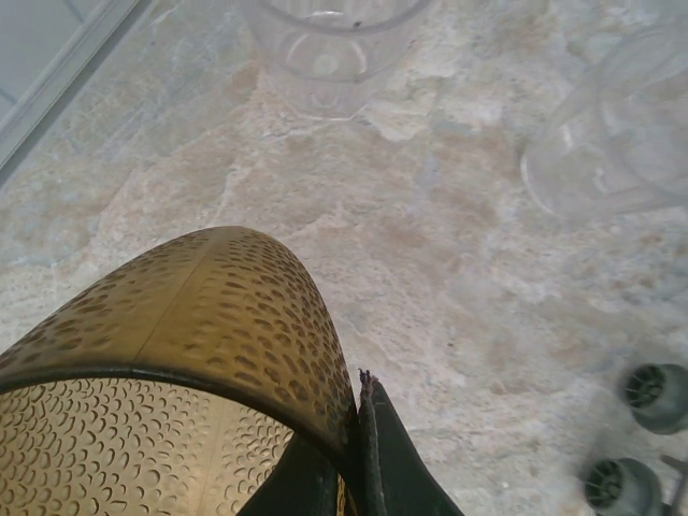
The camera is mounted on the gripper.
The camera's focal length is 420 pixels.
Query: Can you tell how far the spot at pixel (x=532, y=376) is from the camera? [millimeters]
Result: 223 mm
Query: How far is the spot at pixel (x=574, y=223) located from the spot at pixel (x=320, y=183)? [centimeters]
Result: 14.5 cm
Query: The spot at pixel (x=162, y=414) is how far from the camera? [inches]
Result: 4.4 in
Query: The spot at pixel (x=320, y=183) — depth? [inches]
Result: 8.9 in
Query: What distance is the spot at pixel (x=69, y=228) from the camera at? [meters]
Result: 0.212 m
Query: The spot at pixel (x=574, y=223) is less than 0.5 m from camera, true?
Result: yes
